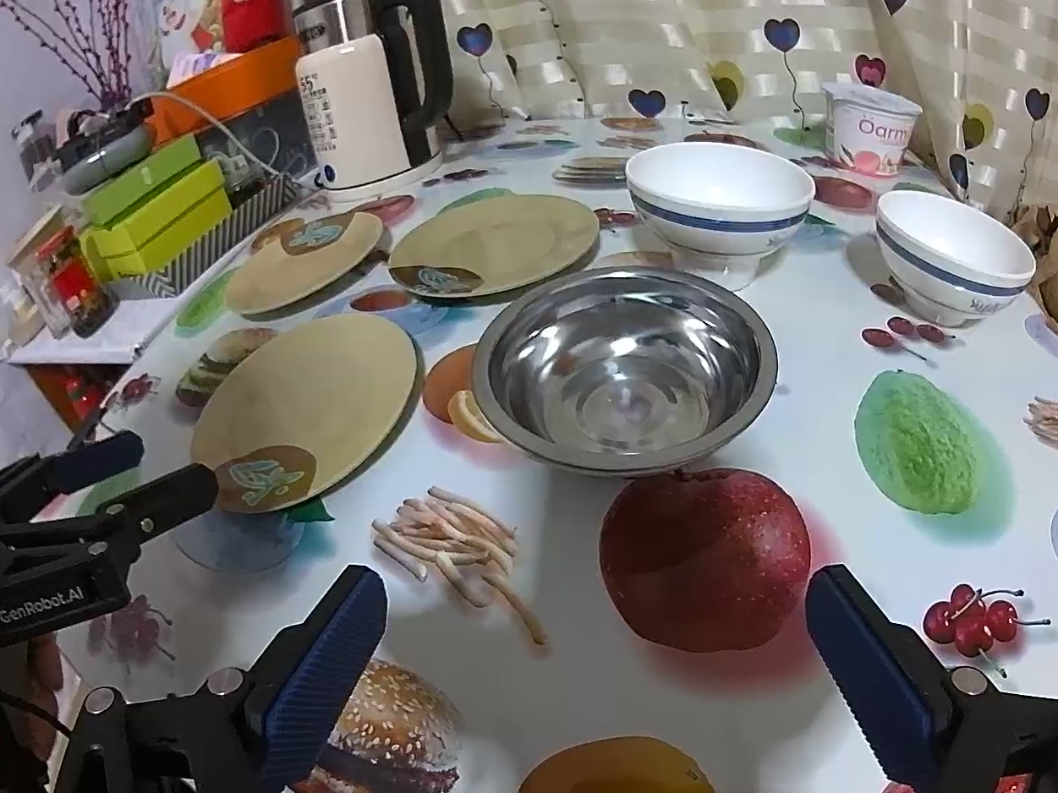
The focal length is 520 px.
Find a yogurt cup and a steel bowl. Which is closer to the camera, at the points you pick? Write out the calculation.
Yogurt cup: at (873, 128), depth ≈ 41.1 cm
Steel bowl: at (627, 373), depth ≈ 25.5 cm
Compare the depths: 25.5 < 41.1
Closer to the camera: steel bowl
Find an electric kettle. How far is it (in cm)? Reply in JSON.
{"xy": [370, 94], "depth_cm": 41.5}
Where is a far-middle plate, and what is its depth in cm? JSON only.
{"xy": [496, 246], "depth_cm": 35.5}
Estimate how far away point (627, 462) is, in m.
0.18
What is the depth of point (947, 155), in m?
0.45
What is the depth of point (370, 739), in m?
0.15
